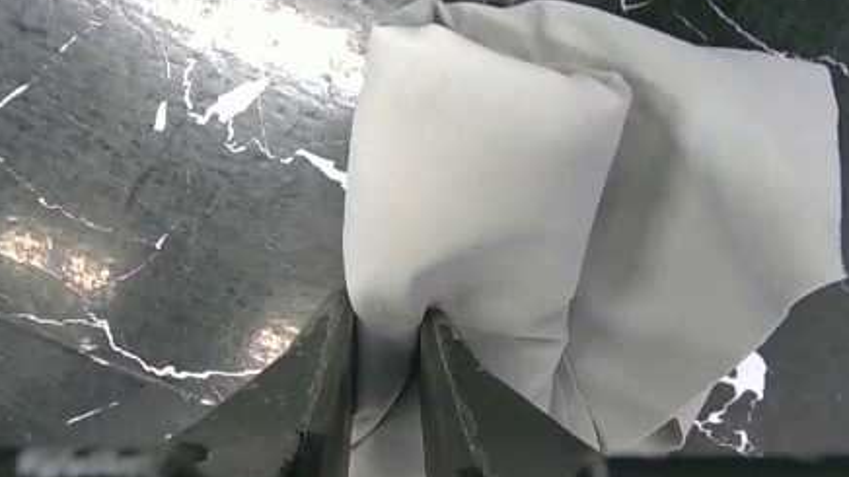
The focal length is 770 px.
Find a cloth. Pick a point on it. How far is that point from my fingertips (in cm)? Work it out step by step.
Where the fingertips would meet: pixel (388, 325), depth ≈ 14.9 cm
Cloth: pixel (608, 189), depth ≈ 13.4 cm
Ahead = object depth - fingertip depth = 13.4 - 14.9 = -1.5 cm
Right of the fingertips ≈ 3.9 cm
Down from the fingertips ≈ -2.6 cm
Straight-line distance = √(ahead² + right² + down²) = √((-1.5)² + 3.9² + (-2.6)²) = 4.9 cm
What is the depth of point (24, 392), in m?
0.179
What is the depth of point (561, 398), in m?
0.150
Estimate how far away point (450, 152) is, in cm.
12.5
